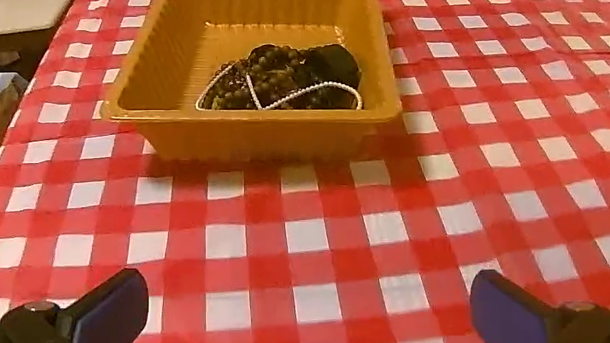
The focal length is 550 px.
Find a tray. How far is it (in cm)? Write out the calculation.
Location: (147, 87)
Edges: (120, 68), (390, 61)
Span in pixels = √((390 − 120)² + (68 − 61)²) = 270 px
Actual span ≈ 21.1 cm
Distance from the camera = focal length × actual span ÷ span in pixels = 550 × 21.1 ÷ 270 = 43.0 cm
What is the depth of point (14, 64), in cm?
146.0
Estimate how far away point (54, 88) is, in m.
0.500
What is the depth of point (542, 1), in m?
0.624
